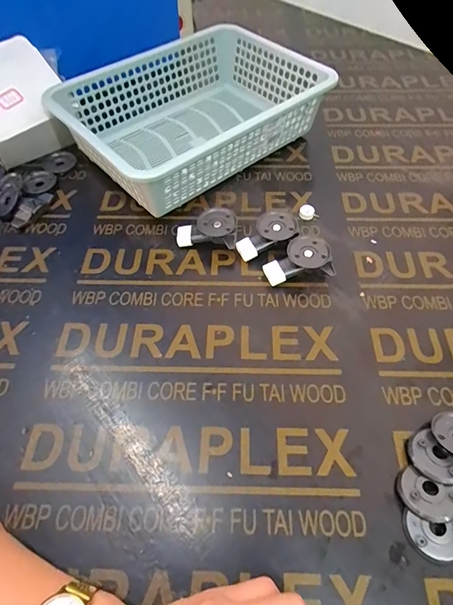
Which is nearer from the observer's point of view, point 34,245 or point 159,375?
point 159,375

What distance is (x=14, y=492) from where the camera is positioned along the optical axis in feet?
0.947

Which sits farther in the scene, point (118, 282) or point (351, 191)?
point (351, 191)

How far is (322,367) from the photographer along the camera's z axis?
0.347 meters

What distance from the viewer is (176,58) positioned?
0.546m

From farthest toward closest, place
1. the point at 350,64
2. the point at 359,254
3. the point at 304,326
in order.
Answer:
the point at 350,64, the point at 359,254, the point at 304,326

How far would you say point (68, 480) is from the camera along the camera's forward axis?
0.294 meters

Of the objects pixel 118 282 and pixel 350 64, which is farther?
pixel 350 64

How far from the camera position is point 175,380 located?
340mm

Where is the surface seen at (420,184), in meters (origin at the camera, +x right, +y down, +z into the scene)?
(0.246, -0.149, 0.483)

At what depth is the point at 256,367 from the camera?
13.71 inches

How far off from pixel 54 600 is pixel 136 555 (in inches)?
2.81

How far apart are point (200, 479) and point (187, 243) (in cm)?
24.2

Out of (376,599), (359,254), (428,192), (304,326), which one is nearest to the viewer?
(376,599)

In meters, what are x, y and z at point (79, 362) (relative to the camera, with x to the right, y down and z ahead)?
(-0.135, 0.055, 0.350)

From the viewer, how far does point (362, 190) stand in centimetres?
47.8

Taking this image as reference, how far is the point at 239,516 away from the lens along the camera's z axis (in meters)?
0.281

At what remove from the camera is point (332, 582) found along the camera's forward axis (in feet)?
0.842

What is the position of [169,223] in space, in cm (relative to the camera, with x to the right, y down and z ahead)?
(-6.8, -9.3, 44.9)

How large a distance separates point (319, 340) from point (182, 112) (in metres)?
0.409

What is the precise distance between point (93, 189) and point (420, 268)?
0.398 m

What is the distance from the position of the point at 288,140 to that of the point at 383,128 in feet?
0.489

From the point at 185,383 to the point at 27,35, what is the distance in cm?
47.4
